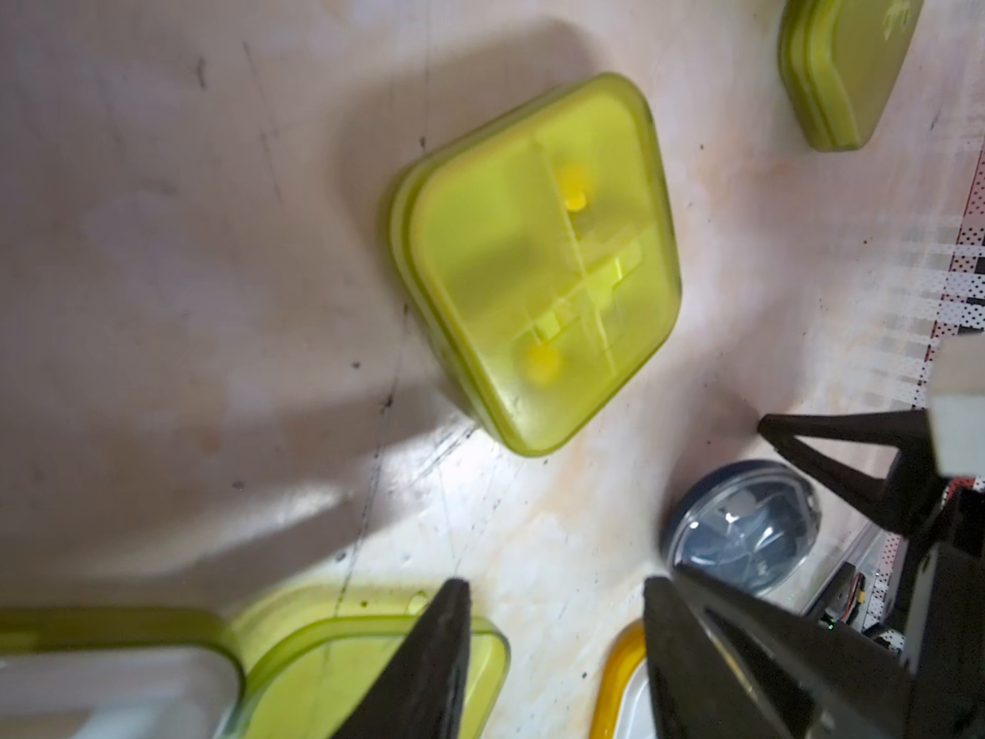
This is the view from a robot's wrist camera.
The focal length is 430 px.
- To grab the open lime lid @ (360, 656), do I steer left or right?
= left
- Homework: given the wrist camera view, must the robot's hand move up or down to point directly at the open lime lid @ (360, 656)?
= down
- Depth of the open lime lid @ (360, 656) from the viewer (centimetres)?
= 10.7
